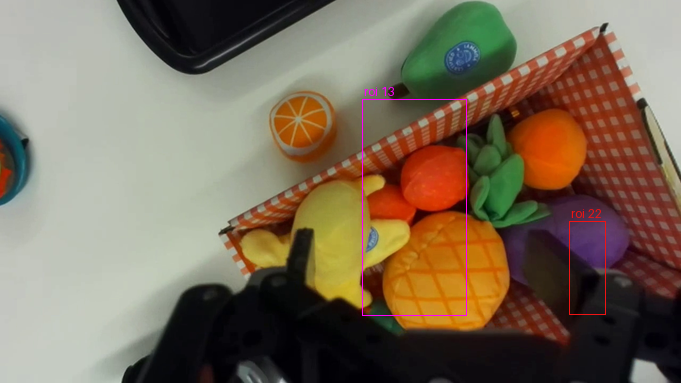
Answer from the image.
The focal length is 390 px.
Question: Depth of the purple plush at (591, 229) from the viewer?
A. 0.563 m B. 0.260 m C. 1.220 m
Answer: B

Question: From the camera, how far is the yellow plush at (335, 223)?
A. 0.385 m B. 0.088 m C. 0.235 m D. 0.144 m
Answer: C

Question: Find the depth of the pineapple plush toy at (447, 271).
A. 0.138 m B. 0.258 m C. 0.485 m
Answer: B

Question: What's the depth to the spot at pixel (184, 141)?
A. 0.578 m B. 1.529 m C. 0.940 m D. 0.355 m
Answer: D

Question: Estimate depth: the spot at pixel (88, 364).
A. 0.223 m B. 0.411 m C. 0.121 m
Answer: B

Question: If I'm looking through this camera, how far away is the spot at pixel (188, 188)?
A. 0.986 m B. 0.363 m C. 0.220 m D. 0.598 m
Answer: B

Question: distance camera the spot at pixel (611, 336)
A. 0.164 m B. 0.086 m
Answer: B

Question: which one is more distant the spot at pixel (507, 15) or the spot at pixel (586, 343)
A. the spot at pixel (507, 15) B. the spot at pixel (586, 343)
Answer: A

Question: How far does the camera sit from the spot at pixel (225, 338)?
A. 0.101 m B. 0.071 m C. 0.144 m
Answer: A

